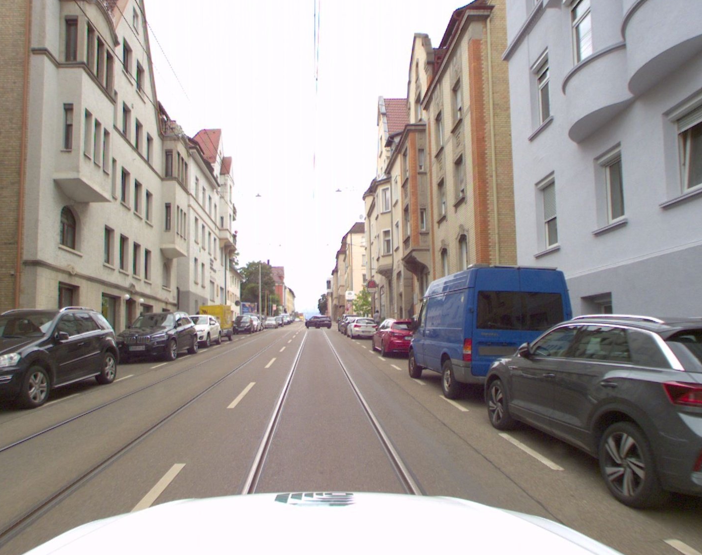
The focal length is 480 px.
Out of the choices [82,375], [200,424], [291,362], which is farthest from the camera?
[291,362]

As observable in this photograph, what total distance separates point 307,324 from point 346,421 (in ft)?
185

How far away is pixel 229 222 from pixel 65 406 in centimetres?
4040

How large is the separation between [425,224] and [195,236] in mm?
19531

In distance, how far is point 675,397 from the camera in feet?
12.2

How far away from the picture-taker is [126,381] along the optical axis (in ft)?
35.4

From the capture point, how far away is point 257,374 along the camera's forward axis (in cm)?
1197

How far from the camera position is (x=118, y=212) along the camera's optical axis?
21.7 m

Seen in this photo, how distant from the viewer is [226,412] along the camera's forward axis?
727 centimetres

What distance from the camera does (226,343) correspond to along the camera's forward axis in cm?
2653

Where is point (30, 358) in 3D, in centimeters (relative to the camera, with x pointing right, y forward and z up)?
(-547, 763, -135)

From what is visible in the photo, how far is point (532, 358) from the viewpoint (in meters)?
5.87

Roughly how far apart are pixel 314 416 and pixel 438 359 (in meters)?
3.43

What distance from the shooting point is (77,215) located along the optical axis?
17.8 m

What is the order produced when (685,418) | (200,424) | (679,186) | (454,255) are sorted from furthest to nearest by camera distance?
(454,255), (679,186), (200,424), (685,418)

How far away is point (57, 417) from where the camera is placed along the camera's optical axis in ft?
22.3

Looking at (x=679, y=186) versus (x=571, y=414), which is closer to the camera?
(x=571, y=414)

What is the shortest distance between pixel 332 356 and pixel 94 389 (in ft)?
30.2

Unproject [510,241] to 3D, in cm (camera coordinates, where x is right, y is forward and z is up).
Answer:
(559, 1797, 124)

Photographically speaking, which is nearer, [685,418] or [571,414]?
[685,418]

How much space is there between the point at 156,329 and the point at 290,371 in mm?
5936

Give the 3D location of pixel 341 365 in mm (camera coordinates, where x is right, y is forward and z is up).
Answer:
(-358, 14134, -2595)

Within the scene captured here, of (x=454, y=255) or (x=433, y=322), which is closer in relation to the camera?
(x=433, y=322)
